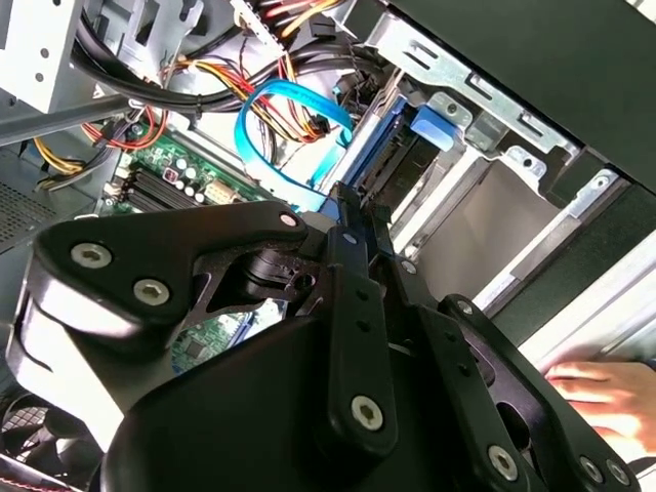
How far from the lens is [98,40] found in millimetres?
193

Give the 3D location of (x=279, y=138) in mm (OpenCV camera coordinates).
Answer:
(-36, -80, 310)

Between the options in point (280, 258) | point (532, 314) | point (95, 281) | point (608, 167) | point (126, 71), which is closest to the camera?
point (95, 281)

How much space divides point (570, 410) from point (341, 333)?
5.9 centimetres

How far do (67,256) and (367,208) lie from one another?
0.342ft

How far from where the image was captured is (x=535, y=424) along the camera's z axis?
0.297ft

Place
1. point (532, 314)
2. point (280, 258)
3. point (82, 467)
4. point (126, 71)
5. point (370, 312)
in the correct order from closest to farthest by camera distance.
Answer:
1. point (370, 312)
2. point (280, 258)
3. point (532, 314)
4. point (126, 71)
5. point (82, 467)

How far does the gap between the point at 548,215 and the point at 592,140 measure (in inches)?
1.37

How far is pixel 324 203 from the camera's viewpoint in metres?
0.154

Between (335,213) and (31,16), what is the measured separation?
13.5 cm

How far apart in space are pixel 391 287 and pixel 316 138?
176 millimetres

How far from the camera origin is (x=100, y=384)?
64 millimetres

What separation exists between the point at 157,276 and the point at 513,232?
169mm

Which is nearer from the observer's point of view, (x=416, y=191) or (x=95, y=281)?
(x=95, y=281)

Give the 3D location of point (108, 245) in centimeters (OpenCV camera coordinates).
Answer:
(-4.0, 0.0, 7.4)

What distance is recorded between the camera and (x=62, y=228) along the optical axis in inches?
2.87

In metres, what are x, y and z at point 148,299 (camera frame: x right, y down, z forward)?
(-0.030, 0.009, 0.069)

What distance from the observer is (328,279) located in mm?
99

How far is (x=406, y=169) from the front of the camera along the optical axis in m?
0.166

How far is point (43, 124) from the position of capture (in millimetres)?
217

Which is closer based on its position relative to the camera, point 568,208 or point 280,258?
point 280,258

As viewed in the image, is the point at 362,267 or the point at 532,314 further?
the point at 532,314

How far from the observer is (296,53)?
0.227 meters
